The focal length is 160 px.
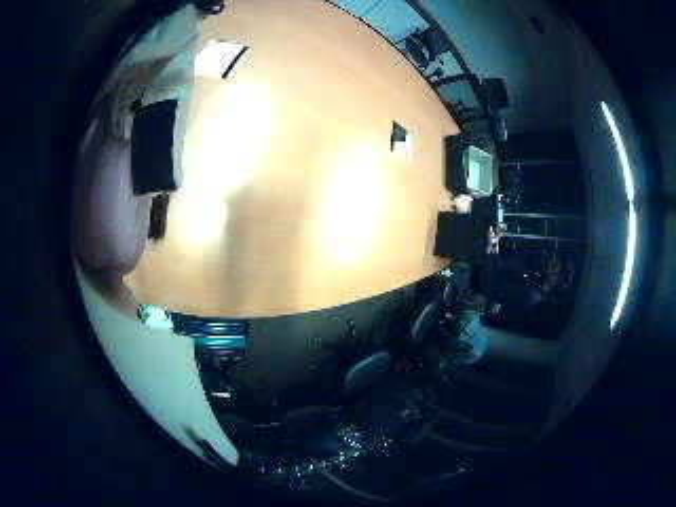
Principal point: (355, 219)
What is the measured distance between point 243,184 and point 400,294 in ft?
7.406

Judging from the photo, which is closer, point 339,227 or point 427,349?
point 339,227

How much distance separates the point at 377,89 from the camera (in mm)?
567

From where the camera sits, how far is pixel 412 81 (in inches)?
29.22

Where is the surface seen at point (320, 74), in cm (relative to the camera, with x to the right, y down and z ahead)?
(-12.2, -47.4, 40.9)

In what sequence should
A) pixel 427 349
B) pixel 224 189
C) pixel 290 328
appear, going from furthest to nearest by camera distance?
pixel 427 349
pixel 290 328
pixel 224 189

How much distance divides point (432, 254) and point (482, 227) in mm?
346

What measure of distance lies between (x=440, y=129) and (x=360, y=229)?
96.3cm

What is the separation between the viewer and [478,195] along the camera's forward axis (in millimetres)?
1050

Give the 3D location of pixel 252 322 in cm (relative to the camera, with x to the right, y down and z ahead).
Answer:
(-82.3, 83.9, 95.6)

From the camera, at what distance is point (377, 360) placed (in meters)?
1.028

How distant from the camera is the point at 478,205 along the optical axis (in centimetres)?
112.4

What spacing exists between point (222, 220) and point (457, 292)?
281.8 cm

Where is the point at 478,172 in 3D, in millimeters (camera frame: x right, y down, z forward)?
(1009, -364, 1075)

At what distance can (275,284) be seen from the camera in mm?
383

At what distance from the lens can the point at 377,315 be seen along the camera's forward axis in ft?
5.842

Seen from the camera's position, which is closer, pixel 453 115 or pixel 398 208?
pixel 398 208

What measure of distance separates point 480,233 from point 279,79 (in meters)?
1.089

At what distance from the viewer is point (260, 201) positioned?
35.4 cm

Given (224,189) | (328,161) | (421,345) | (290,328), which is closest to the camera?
(224,189)

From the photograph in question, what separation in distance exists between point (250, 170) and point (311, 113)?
246 mm

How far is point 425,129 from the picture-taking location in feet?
2.667

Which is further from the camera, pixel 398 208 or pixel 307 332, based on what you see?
pixel 307 332
